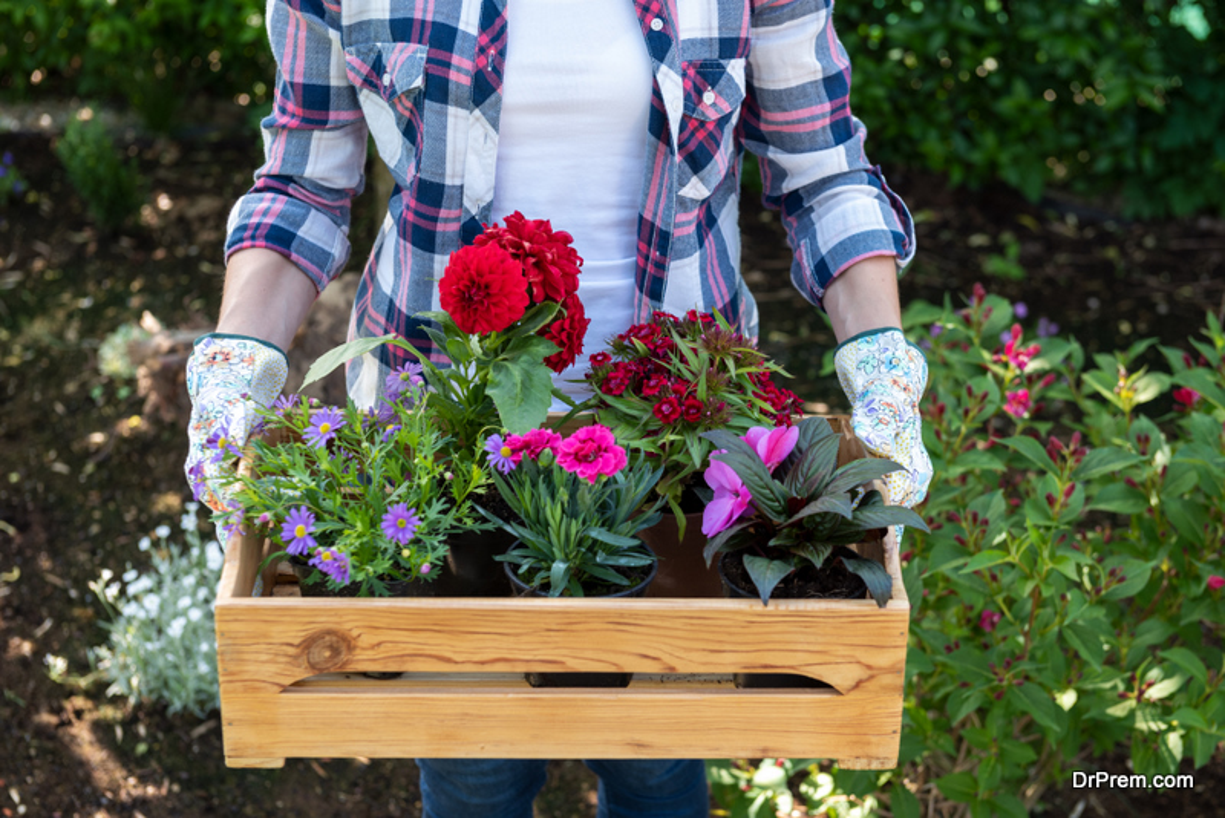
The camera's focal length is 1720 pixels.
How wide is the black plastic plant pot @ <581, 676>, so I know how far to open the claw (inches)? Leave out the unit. 4.3
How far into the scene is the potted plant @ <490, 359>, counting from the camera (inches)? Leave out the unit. 46.8
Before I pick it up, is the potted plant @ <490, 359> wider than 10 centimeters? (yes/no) Yes.
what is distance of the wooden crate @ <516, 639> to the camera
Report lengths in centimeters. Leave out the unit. 110.3
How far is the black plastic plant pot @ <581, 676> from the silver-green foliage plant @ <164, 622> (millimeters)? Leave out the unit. 1000
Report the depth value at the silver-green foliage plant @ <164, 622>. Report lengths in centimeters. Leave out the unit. 203.3
